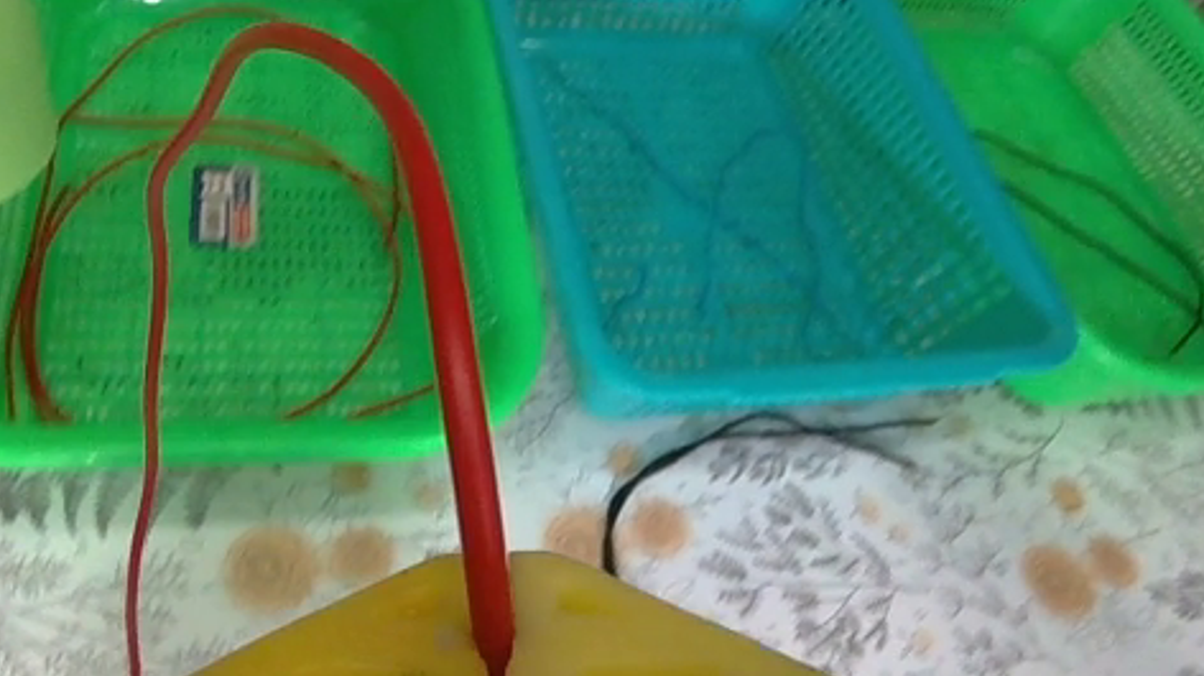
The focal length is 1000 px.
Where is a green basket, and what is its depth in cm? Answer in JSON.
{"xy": [1072, 57], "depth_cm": 76.9}
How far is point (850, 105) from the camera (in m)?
0.625
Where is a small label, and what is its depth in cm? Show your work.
Position in the image: (223, 190)
Endpoints: (192, 206), (256, 206)
Size in the image = 256 − 192 = 64 px
Real size ≈ 3.4 cm
Depth = focal length × real size / size in the image = 1000 × 3.4 / 64 = 53.1 cm
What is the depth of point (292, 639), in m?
0.076
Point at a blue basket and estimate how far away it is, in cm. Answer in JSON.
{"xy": [776, 218], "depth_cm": 62.7}
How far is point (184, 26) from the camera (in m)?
0.616
